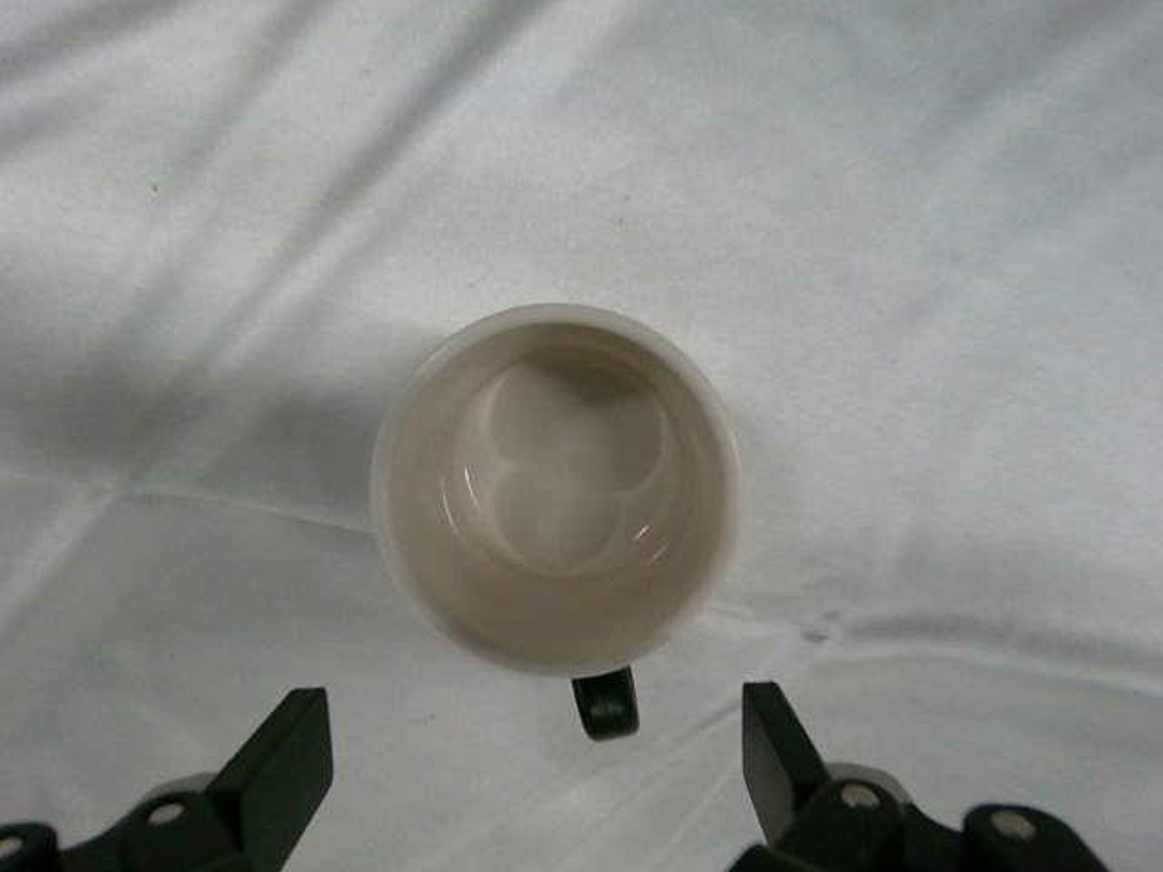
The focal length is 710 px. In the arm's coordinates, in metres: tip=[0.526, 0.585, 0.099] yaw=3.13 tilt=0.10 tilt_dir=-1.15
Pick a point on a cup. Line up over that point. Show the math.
Cup: at (555, 467)
Going straight down, the gripper lands at: (563, 602)
Offset right in the image ~ -0.003 m
Offset up in the image ~ 0.047 m
Image right, in the arm's axes = (cos(yaw), sin(yaw)) = (cos(3.13), sin(3.13)) = (-1.000, 0.012)
Image up, in the arm's axes = (-sin(yaw), cos(yaw)) = (-0.012, -1.000)
Move = offset right * image right + offset up * image up = -0.003 * (-1.000, 0.012) + 0.047 * (-0.012, -1.000) = (0.002, -0.047) m
New position = tip + move = (0.526, 0.585) + (0.002, -0.047) = (0.528, 0.538) m
Length of the move = sqrt(0.002**2 + (-0.047)**2) = 0.047 m
Lined up to begin with (within 0.02 m)? 0.047 >= 0.02, so no
